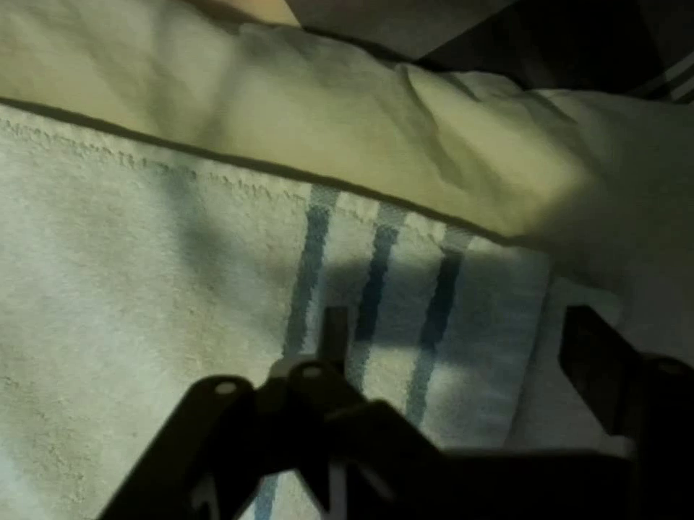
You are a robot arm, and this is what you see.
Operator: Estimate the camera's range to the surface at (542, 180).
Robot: 16.9 cm or so.
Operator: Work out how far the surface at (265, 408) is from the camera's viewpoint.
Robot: Estimated at 11.6 cm.
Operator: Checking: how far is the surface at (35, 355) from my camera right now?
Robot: Depth: 21.3 cm.
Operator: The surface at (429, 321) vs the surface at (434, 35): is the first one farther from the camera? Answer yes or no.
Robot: No
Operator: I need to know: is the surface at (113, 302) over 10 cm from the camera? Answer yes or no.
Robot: Yes
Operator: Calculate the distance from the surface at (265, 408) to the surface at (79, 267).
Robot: Roughly 12.2 cm in a straight line.
